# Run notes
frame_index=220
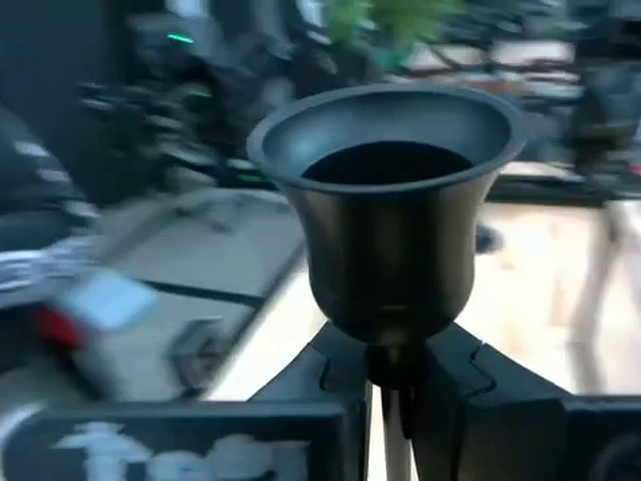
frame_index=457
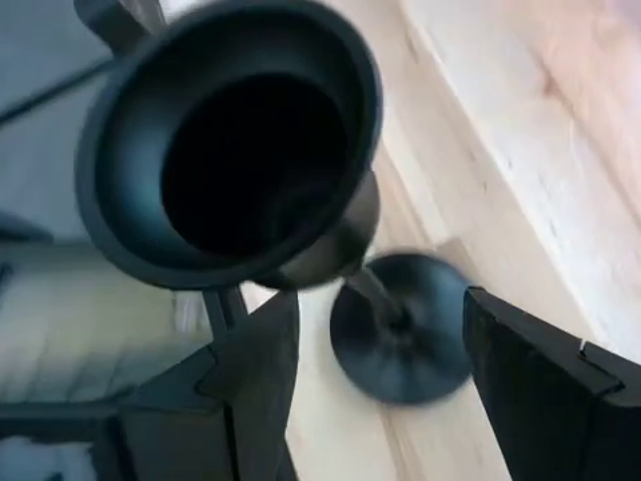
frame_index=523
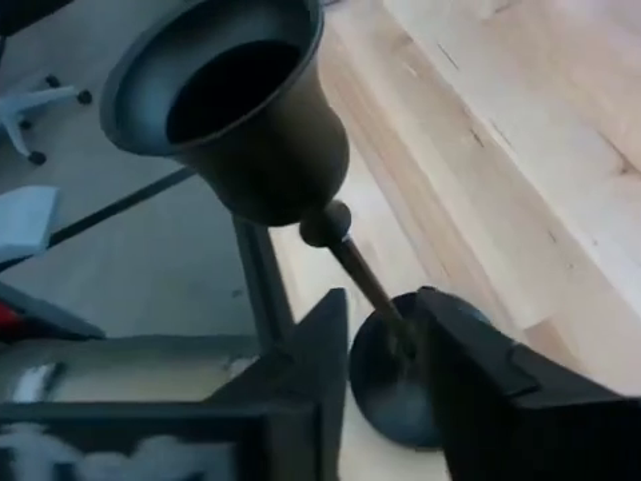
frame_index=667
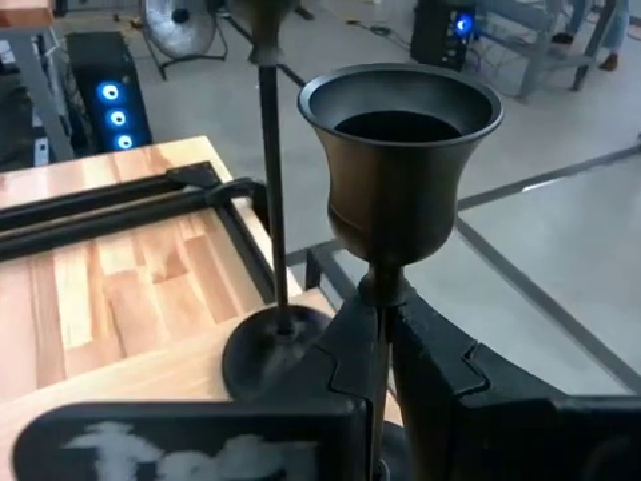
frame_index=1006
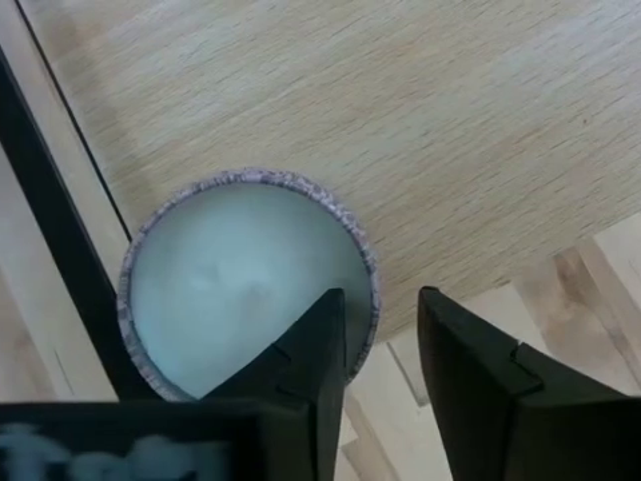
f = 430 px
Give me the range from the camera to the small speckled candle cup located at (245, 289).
4.8 in

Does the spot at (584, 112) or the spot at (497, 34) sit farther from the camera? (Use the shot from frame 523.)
The spot at (497, 34)

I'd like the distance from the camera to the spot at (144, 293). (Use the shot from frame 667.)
18.2 in

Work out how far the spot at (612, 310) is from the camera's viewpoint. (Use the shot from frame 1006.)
10.0 in

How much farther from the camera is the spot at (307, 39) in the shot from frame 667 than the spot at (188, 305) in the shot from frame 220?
67.1 in

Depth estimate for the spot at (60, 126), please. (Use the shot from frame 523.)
86.4 in

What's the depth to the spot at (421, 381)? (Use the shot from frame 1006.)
10.7 in

